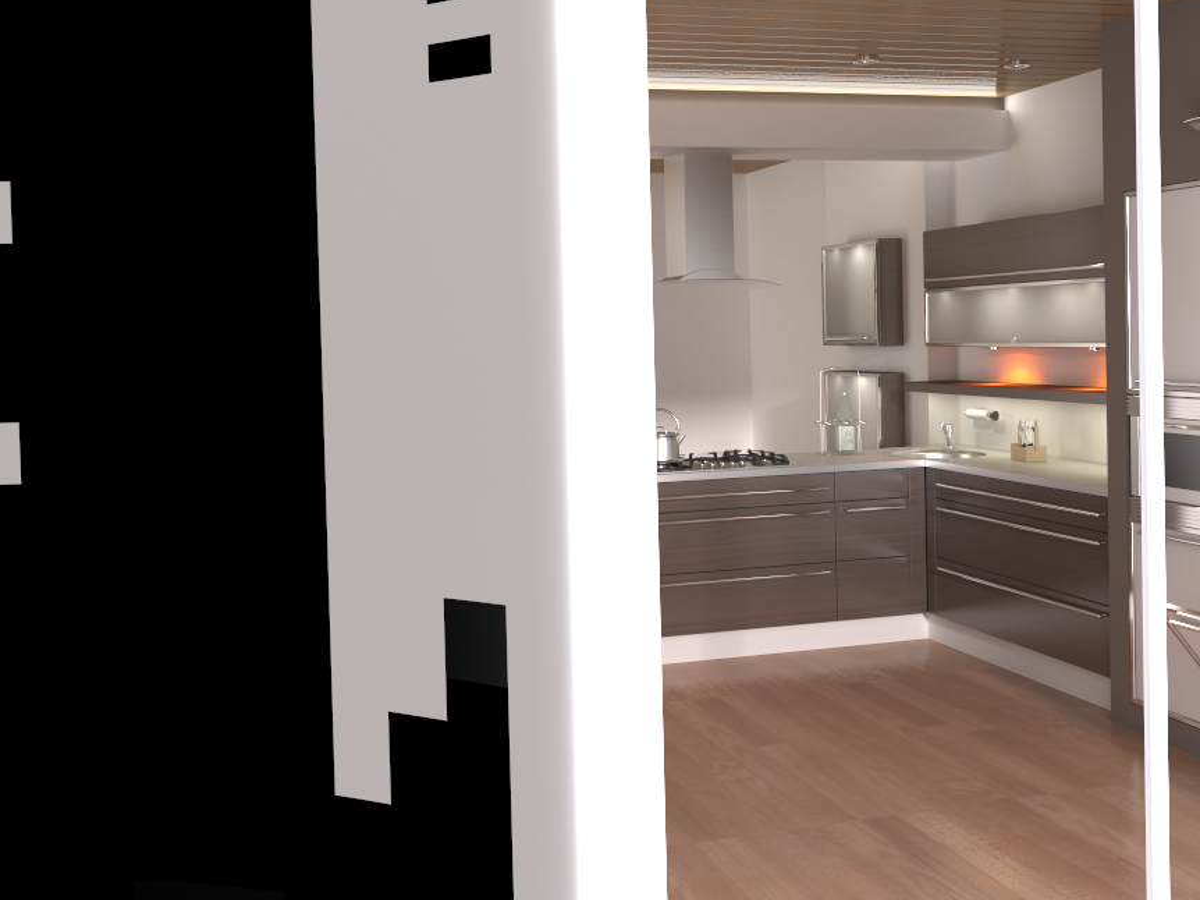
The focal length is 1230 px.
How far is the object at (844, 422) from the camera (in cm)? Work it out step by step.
Opposite edges: (844, 393), (847, 451)
Actual span ≈ 30.3 cm
Span in the image = √((847 − 844)² + (451 − 393)²) = 58 px
Distance from the camera = focal length × actual span / span in the image = 1230 × 30.3 / 58 = 642.6 cm
